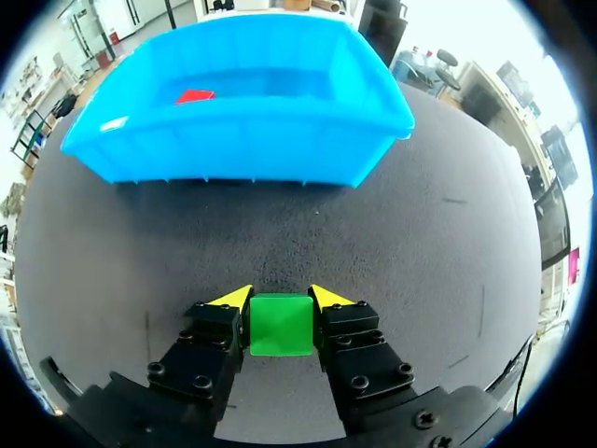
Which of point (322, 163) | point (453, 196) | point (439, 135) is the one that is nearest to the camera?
point (322, 163)

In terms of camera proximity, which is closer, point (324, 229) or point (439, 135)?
point (324, 229)

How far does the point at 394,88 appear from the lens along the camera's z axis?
0.253 feet

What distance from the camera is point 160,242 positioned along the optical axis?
11.7 cm

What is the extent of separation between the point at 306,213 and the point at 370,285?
0.064 m

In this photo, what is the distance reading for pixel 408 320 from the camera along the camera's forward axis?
0.108 metres

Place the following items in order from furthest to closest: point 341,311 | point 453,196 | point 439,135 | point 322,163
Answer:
1. point 439,135
2. point 453,196
3. point 322,163
4. point 341,311

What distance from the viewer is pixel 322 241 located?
4.88 inches

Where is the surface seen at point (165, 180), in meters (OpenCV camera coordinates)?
(-0.095, -0.029, 0.130)

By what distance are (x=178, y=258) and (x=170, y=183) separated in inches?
2.32

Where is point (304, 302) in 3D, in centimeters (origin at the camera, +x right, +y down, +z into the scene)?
(0.8, 4.1, 9.0)

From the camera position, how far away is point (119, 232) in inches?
4.53

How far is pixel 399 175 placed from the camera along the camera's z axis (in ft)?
0.471

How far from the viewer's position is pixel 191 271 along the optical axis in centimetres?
11.4

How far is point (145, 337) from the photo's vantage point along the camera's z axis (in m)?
0.094

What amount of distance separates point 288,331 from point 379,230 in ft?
0.295

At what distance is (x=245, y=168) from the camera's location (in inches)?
4.67

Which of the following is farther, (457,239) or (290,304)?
(457,239)

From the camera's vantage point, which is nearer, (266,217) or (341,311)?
(341,311)

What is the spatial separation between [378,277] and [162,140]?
0.154 metres

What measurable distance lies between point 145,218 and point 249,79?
0.553ft

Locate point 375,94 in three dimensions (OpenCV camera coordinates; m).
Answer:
(0.050, -0.070, 0.089)

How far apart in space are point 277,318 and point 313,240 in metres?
0.055
